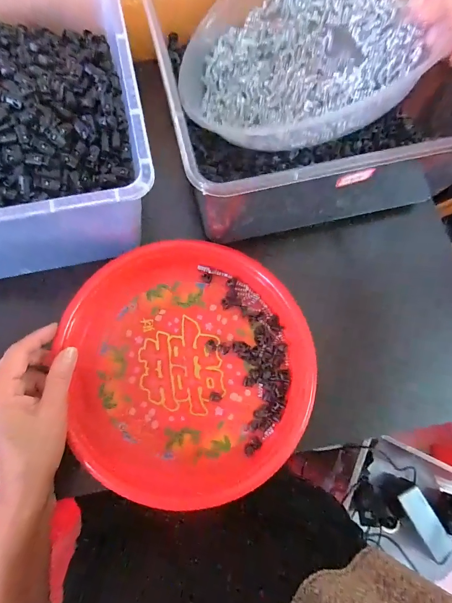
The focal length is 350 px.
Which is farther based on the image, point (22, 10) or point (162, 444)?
point (22, 10)

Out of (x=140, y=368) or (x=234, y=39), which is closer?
(x=140, y=368)

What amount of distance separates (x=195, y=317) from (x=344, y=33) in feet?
1.040

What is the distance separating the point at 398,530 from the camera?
0.730 m

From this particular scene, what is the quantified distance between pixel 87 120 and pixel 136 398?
0.263m

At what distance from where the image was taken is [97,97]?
12.33 inches

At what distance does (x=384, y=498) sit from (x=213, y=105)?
0.799 meters

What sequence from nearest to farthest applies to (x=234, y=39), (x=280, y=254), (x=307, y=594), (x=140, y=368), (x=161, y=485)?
1. (x=307, y=594)
2. (x=161, y=485)
3. (x=140, y=368)
4. (x=234, y=39)
5. (x=280, y=254)

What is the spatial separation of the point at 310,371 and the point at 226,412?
0.290ft

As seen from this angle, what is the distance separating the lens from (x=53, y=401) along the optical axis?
0.281 meters

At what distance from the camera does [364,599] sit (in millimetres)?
220

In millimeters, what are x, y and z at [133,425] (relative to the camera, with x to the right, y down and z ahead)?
(-89, 118, 323)

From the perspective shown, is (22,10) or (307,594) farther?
(22,10)

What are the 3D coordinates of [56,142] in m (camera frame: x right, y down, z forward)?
(-0.152, -0.141, 0.299)

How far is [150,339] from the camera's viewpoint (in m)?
0.349

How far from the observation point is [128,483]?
0.976ft

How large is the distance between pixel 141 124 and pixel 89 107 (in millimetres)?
92

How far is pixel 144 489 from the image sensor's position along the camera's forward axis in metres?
0.299

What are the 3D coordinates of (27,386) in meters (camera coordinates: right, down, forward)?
(-0.181, 0.079, 0.301)

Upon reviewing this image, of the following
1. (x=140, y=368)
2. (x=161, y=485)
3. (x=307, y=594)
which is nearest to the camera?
(x=307, y=594)

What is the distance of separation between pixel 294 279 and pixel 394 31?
0.479 metres

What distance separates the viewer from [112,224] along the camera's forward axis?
33.9cm

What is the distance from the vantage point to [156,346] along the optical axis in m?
0.348
